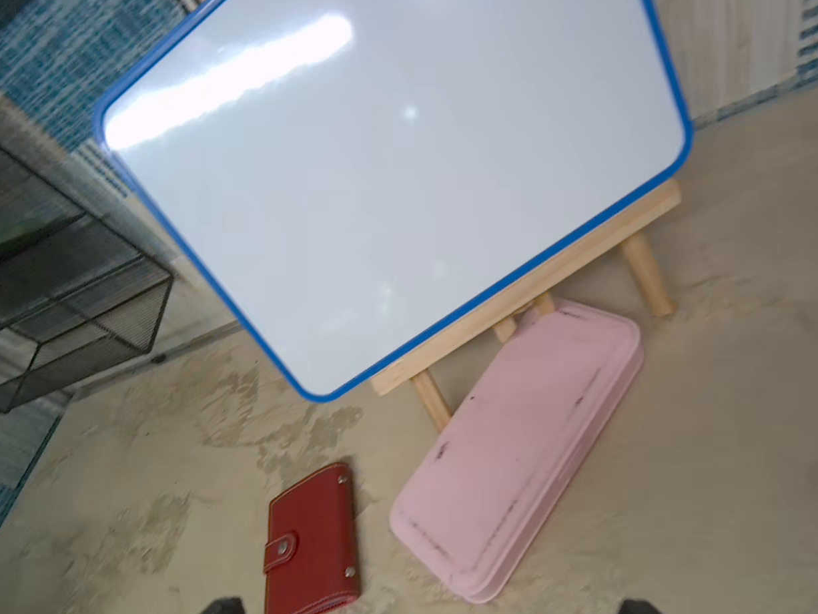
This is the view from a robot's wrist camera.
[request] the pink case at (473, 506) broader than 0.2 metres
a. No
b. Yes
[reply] a
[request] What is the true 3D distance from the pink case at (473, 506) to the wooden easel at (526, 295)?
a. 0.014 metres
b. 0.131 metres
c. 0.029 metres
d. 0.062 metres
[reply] b
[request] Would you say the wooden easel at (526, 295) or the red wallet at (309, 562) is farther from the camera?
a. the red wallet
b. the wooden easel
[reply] a
